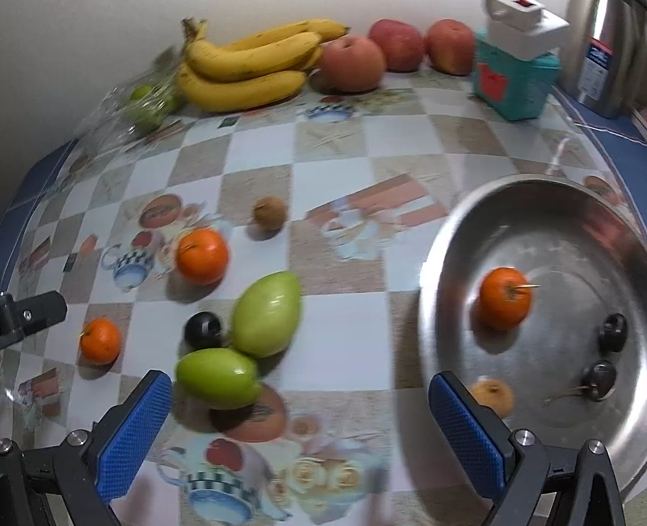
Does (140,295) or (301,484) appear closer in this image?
(301,484)

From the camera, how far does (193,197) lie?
25.7cm

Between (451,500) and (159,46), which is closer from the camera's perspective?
(451,500)

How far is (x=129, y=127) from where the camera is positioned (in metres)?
0.354

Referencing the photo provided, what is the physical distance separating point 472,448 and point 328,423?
0.338 feet

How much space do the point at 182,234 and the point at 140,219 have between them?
66mm

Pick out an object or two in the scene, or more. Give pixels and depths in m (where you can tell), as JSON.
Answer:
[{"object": "steel pan", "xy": [547, 194], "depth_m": 0.179}, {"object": "small brown fruit", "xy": [269, 214], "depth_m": 0.208}, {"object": "small tan fruit", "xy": [493, 395], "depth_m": 0.131}, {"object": "teal box", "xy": [515, 80], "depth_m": 0.214}, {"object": "steel kettle", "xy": [606, 46]}, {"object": "dark plum", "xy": [203, 331], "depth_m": 0.172}]

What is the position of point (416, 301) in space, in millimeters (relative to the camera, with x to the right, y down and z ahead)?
(59, 23, 184)

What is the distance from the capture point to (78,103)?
0.382 metres

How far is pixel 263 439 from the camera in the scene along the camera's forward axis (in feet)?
0.509

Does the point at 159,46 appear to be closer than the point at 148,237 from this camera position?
No

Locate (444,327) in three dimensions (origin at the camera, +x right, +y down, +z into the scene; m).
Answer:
(0.067, 0.034, 0.155)

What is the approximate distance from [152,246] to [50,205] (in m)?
0.284

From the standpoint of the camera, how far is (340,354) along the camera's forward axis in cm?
17.5

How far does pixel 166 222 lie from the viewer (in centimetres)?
25.0

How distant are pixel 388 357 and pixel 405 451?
5.7 cm

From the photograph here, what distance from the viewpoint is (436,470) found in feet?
0.435

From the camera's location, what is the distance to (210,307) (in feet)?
0.663
